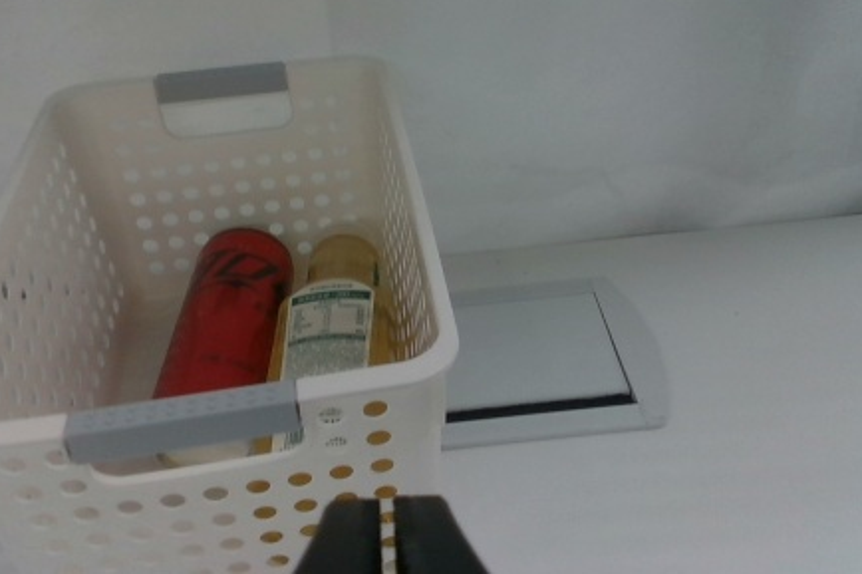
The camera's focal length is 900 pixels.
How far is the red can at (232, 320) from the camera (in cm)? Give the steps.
Actual size ≈ 4.5 cm
Opposite edges: (183, 305), (272, 333)
Size in pixels = sqrt((272 - 183)^2 + (333 - 305)^2) = 93 px
Depth = focal length * actual size / size in pixels = 900 * 4.5 / 93 = 43.5 cm
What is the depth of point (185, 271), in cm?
54.9
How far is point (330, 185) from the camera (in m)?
0.525
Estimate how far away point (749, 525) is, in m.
0.412
